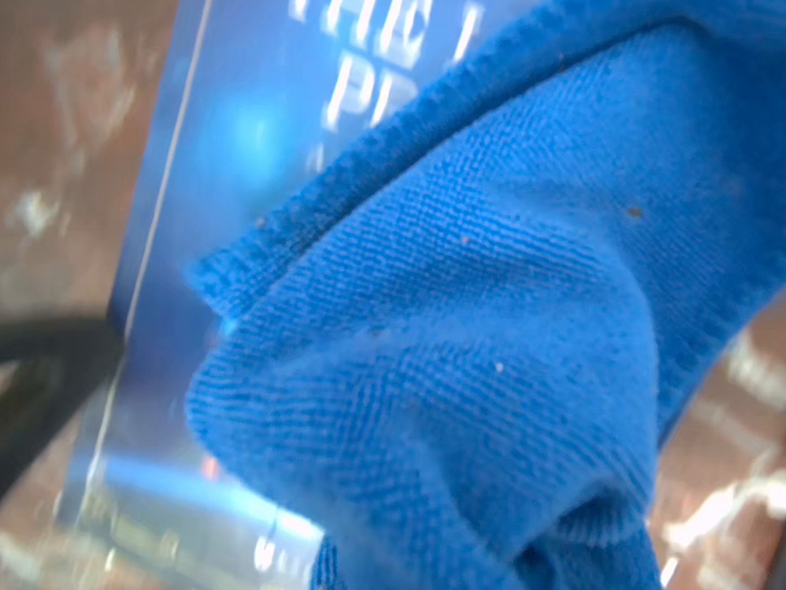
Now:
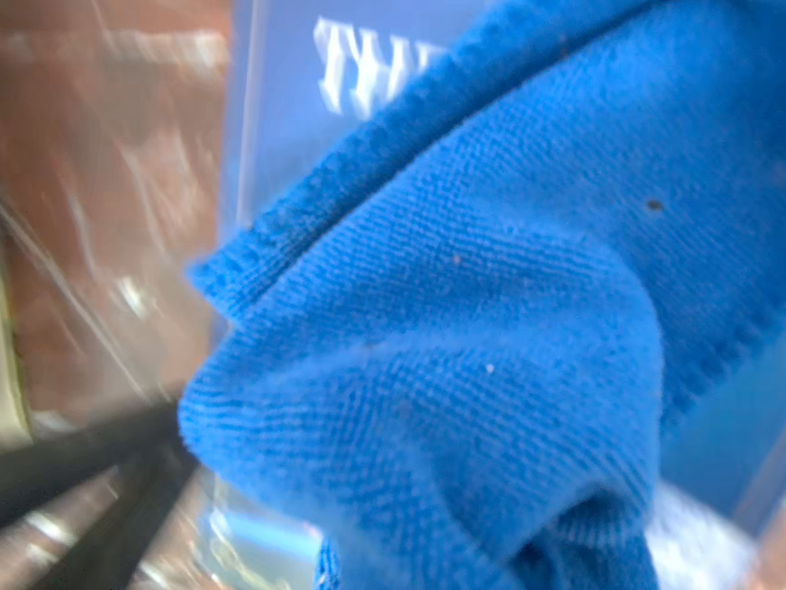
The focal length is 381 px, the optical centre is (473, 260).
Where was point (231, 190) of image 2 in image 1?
[173, 96]
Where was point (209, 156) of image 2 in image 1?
[150, 59]
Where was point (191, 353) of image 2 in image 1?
[104, 282]
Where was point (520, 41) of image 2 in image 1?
moved
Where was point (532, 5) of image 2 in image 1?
moved
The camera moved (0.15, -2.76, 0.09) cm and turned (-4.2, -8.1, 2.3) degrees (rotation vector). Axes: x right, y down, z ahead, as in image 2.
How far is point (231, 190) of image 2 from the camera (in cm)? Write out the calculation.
Match in image 1: (173, 96)
Lens distortion: small, but non-square pixels can throw off triangulation
Depth by eye: about 11.0 cm
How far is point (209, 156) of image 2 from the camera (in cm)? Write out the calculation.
Match in image 1: (150, 59)
Lens distortion: small, but non-square pixels can throw off triangulation
Depth by eye: about 11.0 cm
